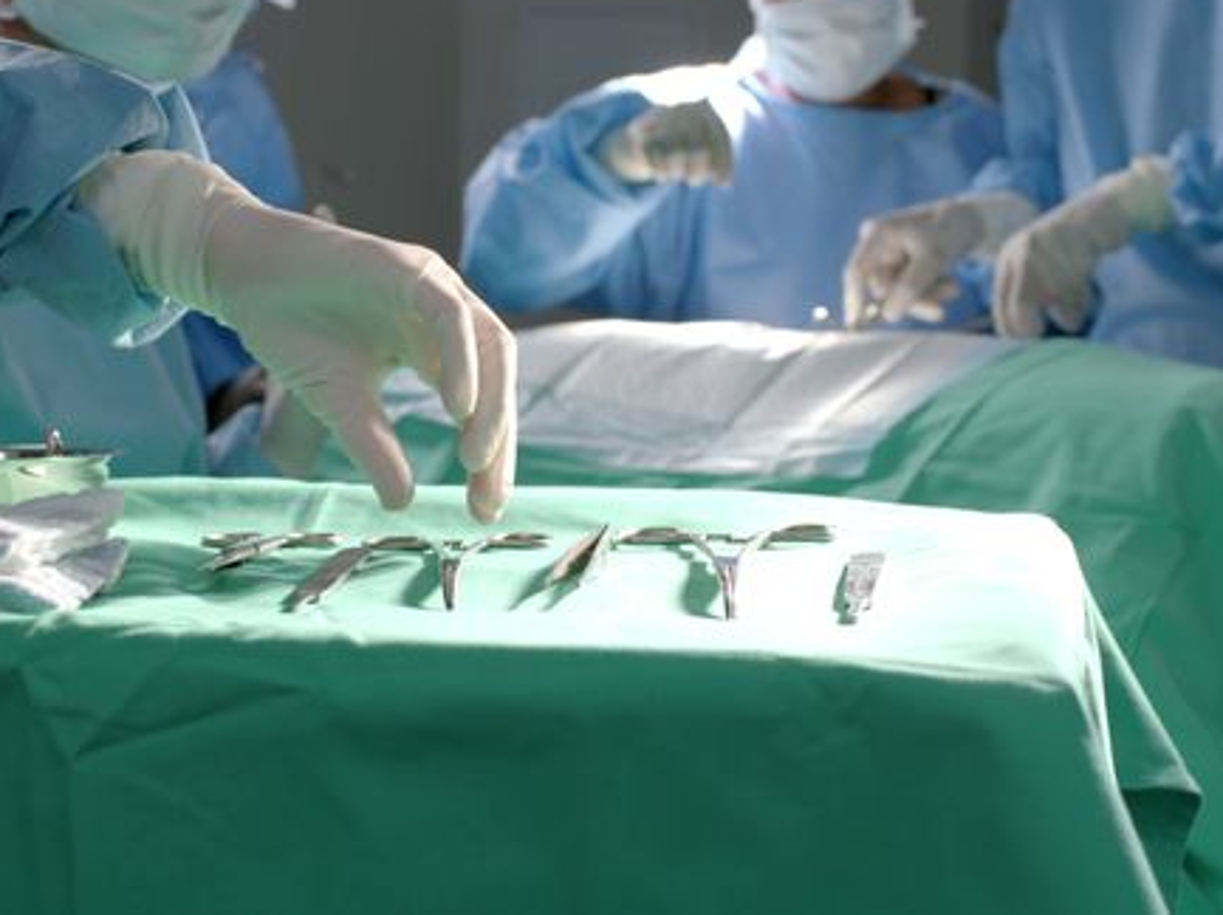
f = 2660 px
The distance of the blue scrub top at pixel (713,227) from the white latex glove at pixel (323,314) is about 3 feet.
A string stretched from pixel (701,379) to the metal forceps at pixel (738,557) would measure 2 feet.
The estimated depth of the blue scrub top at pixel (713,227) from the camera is 7 feet.
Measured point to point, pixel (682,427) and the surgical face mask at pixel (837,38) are 2 feet apart.
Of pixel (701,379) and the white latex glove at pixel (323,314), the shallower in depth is the white latex glove at pixel (323,314).
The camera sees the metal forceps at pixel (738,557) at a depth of 4 feet.
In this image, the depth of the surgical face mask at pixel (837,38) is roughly 7 feet.
